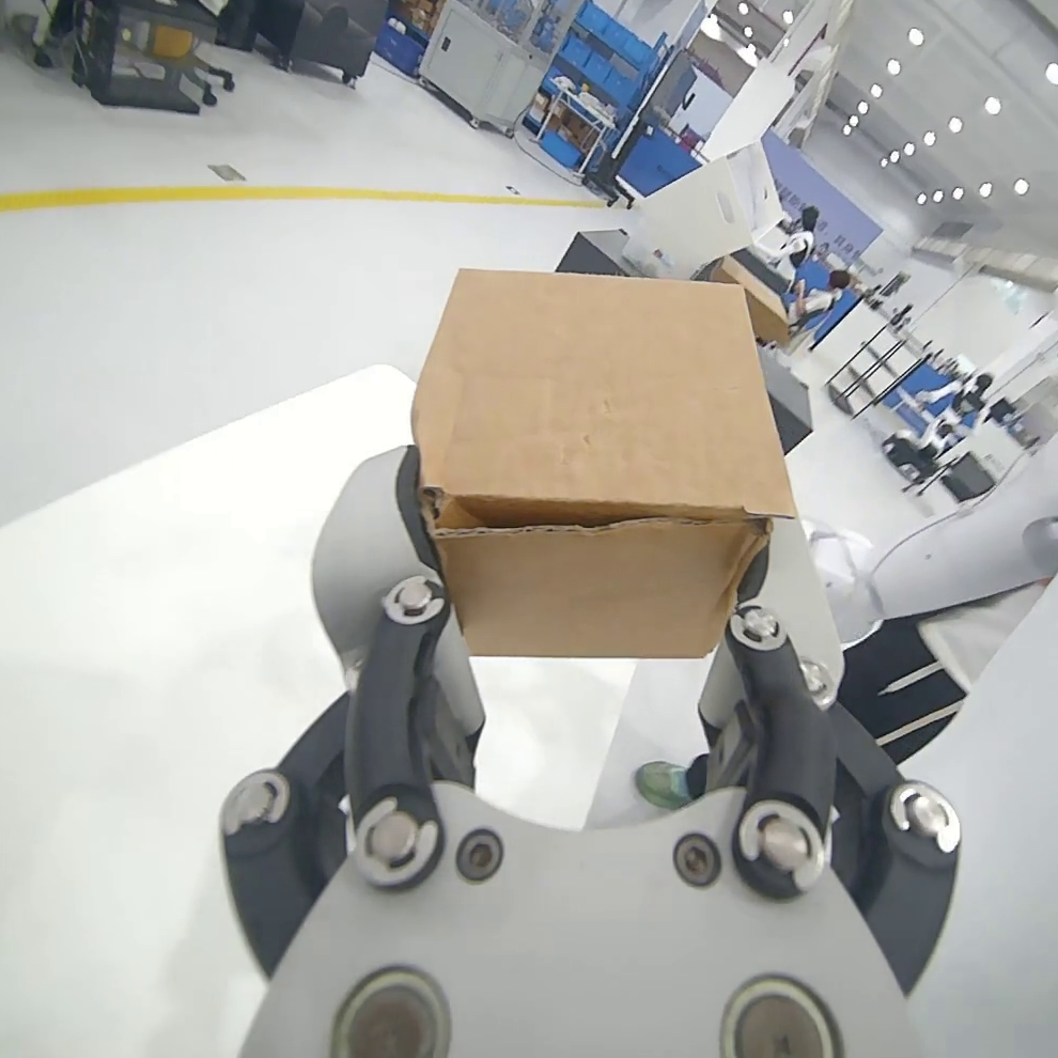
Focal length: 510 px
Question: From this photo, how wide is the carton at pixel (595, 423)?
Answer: 7.3 cm

